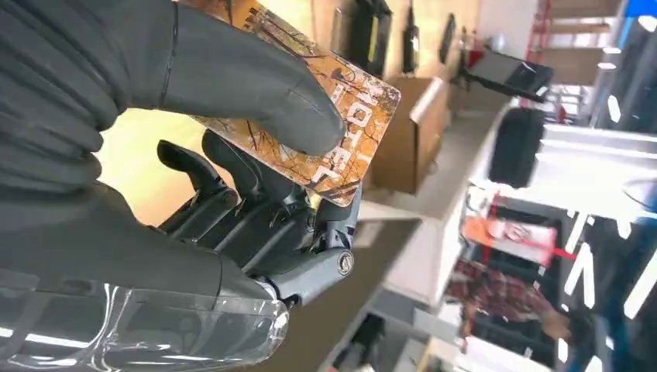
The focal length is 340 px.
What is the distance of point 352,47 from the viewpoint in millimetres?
642
